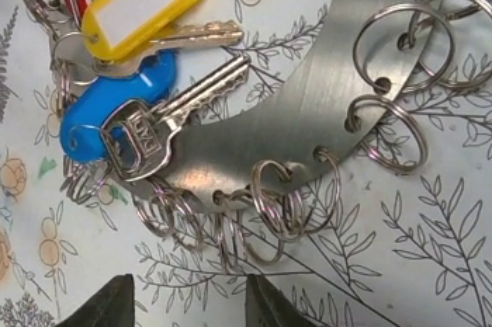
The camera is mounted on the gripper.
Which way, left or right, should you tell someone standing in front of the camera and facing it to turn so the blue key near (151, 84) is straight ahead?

right

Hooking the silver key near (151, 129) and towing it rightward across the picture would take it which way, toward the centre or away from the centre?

toward the centre

